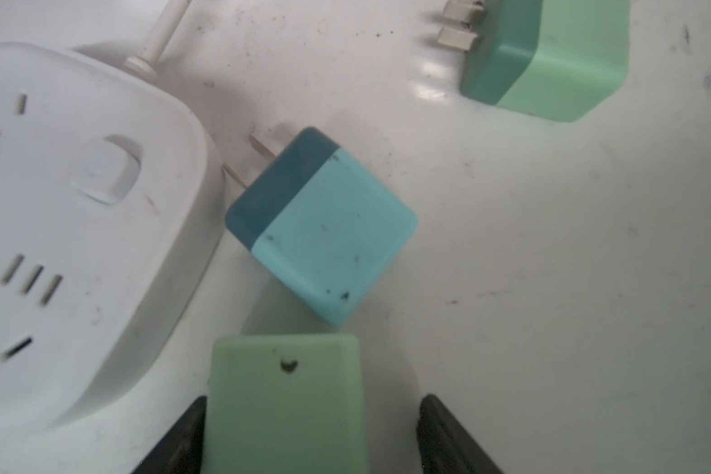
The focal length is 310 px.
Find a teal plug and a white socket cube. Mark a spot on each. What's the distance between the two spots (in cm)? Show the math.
Teal plug: at (326, 232), depth ≈ 8.6 cm
White socket cube: at (24, 228), depth ≈ 8.3 cm
Difference in the image plane ≈ 8.2 cm
Depth difference = 8.6 - 8.3 = 0.3 cm
Straight-line distance = √(difference in the image plane² + depth difference²) = √(8.2² + 0.3²) = 8.2 cm
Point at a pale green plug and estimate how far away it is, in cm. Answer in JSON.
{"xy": [288, 393], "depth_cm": 7.7}
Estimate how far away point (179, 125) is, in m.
0.09
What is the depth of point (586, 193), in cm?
11.6
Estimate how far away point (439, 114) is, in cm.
12.5
